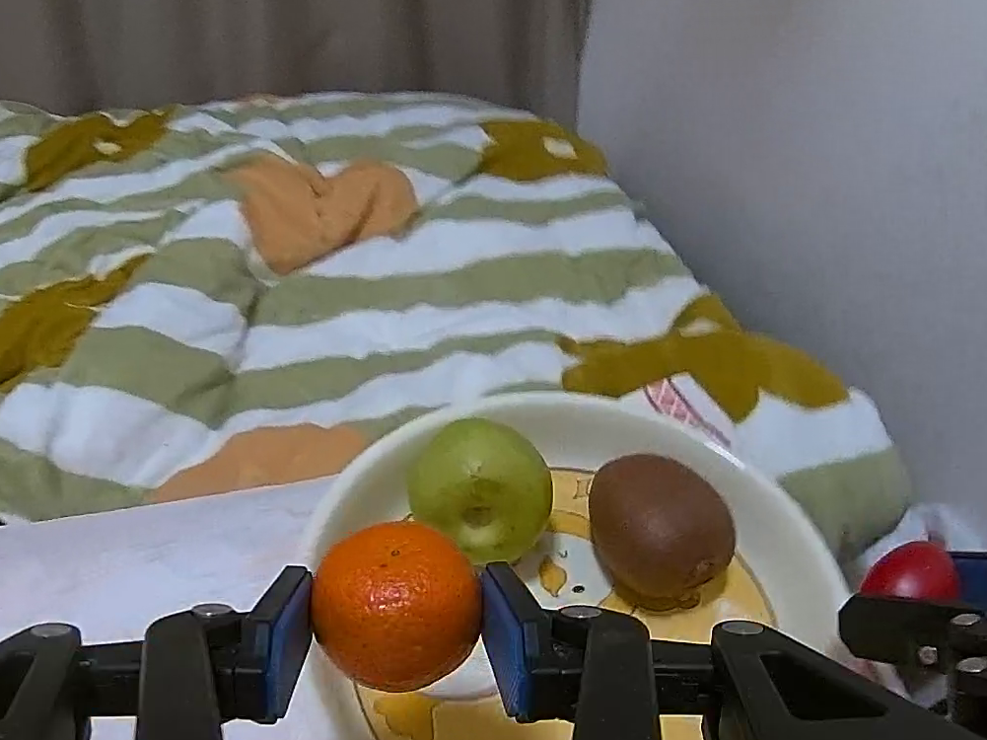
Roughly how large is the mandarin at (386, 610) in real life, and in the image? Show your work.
Real span ≈ 3.3 cm
Edges: (323, 648), (469, 562)
Apparent span = √((469 − 323)² + (648 − 562)²) = 169 px
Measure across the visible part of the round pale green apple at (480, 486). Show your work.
Real span ≈ 5.0 cm
Edges: (427, 444), (540, 532)
Apparent span = √((540 − 427)² + (532 − 444)²) = 143 px
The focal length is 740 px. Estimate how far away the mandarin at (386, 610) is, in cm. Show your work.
Distance = focal length × real span ÷ apparent span = 740 × 3.3 ÷ 169 = 14.4 cm
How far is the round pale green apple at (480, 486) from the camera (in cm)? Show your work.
Distance = focal length × real span ÷ apparent span = 740 × 5.0 ÷ 143 = 25.9 cm
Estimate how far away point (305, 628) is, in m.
0.136
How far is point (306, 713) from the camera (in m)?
0.234
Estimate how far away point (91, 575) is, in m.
0.267
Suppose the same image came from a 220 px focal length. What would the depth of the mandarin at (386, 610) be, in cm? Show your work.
Distance = focal length × real span ÷ apparent span = 220 × 3.3 ÷ 169 = 4.3 cm
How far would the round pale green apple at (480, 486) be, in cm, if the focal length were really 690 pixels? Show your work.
Distance = focal length × real span ÷ apparent span = 690 × 5.0 ÷ 143 = 24.1 cm
